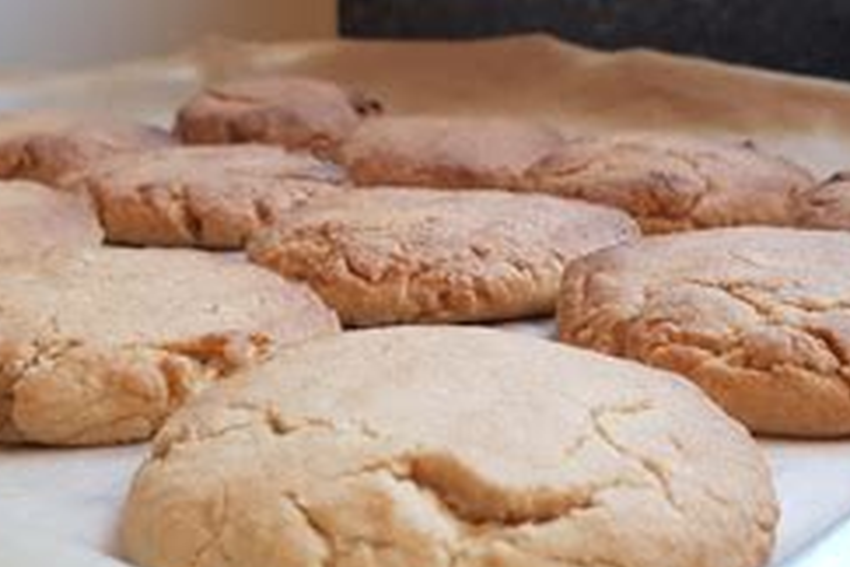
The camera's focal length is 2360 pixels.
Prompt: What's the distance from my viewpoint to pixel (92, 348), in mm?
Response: The camera is 377 millimetres from pixel (92, 348).

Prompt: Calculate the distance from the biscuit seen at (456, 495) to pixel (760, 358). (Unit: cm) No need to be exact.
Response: About 9 centimetres.

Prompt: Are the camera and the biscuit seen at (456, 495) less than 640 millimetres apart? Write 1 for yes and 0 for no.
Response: 1

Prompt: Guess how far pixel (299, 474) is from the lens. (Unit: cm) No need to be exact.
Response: I'd estimate 31 centimetres.

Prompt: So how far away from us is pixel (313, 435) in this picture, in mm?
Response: I'd say 319 millimetres.

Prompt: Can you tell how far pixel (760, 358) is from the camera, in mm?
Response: Approximately 374 millimetres.

